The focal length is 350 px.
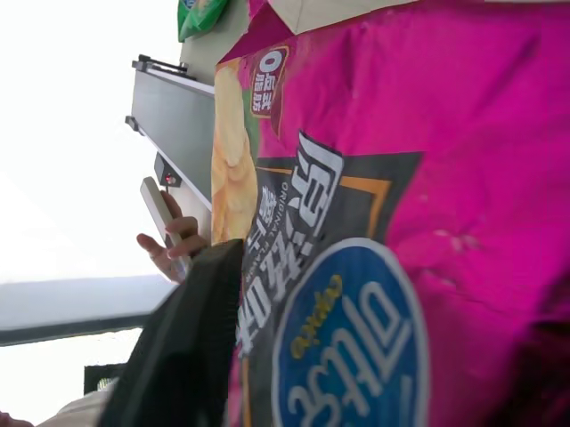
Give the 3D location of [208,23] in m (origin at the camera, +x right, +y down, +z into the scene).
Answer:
(-0.104, -0.267, 0.480)

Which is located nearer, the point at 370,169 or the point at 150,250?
the point at 370,169

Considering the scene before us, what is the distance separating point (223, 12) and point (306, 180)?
1.636 ft

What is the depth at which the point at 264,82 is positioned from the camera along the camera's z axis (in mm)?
118

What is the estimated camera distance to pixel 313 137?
0.09 meters

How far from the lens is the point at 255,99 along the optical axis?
0.12 meters

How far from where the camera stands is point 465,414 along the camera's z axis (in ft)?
0.21

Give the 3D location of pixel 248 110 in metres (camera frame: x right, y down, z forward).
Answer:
(-0.013, -0.039, 0.131)

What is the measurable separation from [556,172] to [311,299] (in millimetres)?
56

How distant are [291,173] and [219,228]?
0.07 metres

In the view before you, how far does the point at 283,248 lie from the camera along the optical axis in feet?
0.34

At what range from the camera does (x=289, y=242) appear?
101mm

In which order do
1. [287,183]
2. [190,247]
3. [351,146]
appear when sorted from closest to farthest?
[351,146] → [287,183] → [190,247]

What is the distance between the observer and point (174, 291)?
78 millimetres

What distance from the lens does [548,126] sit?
0.06 meters

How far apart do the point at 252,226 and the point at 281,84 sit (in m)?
0.05

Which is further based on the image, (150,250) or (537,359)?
(150,250)

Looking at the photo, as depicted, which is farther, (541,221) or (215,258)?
(215,258)

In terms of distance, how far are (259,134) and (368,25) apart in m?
0.06

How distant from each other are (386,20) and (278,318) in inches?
3.01

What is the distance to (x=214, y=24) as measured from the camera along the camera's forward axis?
0.49 meters

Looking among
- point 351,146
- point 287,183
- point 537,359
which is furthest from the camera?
point 287,183

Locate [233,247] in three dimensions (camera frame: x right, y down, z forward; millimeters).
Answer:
(-14, 9, 95)
